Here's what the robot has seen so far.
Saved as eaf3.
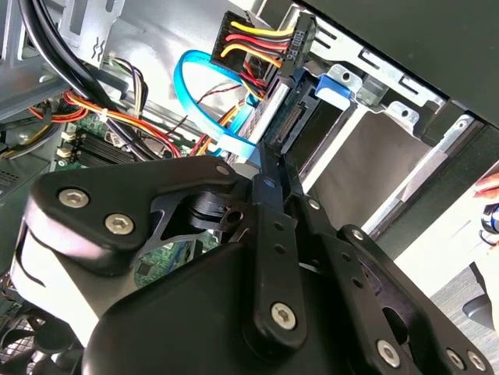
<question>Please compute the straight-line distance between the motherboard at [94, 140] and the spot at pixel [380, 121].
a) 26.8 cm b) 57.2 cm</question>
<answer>a</answer>
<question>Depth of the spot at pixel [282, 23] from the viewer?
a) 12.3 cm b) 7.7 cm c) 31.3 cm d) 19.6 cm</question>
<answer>a</answer>
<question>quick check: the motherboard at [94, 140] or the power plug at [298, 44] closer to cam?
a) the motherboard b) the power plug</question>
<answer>b</answer>
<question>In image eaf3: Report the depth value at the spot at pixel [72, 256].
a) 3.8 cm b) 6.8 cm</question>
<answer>b</answer>
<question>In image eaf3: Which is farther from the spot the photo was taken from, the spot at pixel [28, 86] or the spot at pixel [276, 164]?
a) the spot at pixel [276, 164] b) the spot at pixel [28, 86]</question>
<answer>b</answer>
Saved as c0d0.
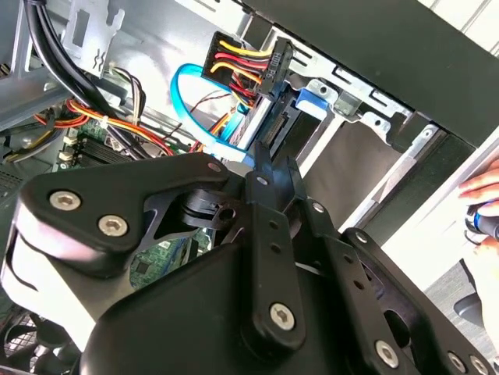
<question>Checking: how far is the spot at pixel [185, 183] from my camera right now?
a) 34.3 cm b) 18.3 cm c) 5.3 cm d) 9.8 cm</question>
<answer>d</answer>
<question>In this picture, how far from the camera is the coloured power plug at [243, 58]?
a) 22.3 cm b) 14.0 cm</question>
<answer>b</answer>
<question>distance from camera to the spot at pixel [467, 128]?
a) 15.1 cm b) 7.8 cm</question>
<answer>a</answer>
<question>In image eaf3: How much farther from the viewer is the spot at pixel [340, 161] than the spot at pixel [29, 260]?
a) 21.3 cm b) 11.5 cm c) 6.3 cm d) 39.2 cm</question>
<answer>a</answer>
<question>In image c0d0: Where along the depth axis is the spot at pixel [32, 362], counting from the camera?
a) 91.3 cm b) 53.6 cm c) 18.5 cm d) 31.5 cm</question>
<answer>d</answer>
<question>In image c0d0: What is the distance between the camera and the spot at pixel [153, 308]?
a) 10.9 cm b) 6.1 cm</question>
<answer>b</answer>
